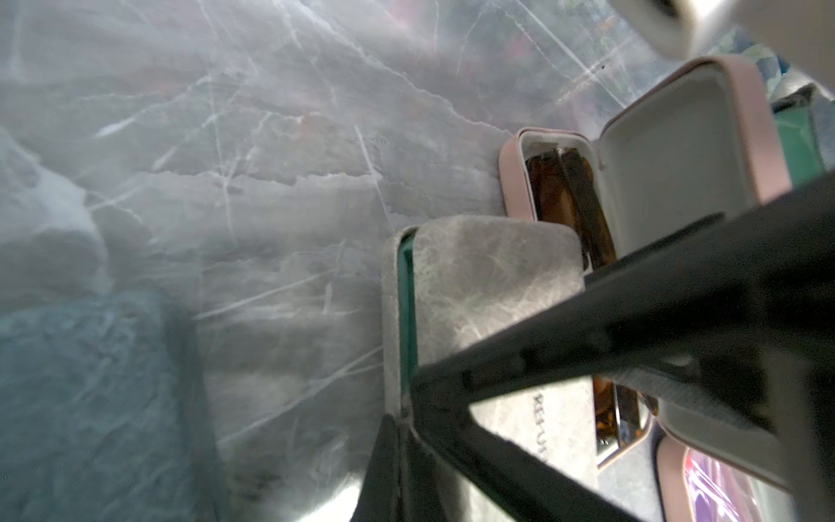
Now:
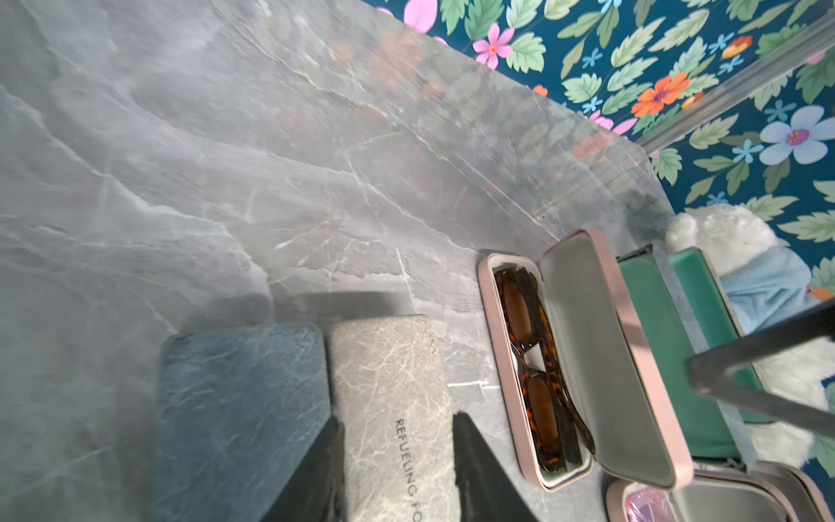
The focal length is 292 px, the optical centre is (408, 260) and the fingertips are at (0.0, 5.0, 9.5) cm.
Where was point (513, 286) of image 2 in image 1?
[556, 181]
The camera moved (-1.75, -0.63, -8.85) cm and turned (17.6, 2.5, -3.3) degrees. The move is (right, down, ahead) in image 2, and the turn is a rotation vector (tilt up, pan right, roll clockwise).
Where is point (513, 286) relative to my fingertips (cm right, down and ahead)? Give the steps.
Same point in image 1: (556, 181)
Lens distortion: small
Without the rotation = (556, 181) rotated by (-17.6, -2.5, 3.3) degrees = (538, 281)
Disparity in x = 538 - 513 = 25 px
Pixels from centre = 538 - 408 = 130 px
Depth = (focal length * move right - pixels from centre * move ahead) / disparity = (292 * (-1.75) - 130 * (-8.85)) / 25 = (-511 - (-1150.5)) / 25 = 639.5 / 25 = 25.6 cm
Right of the camera ≈ 9.2 cm
Down from the camera ≈ 2.1 cm
Offset = (right, down, depth) - fingertips = (9.2, 2.1, 25.6) - (0.0, 5.0, 9.5) = (9.2, -2.9, 16.1) cm
Between the fingers? no
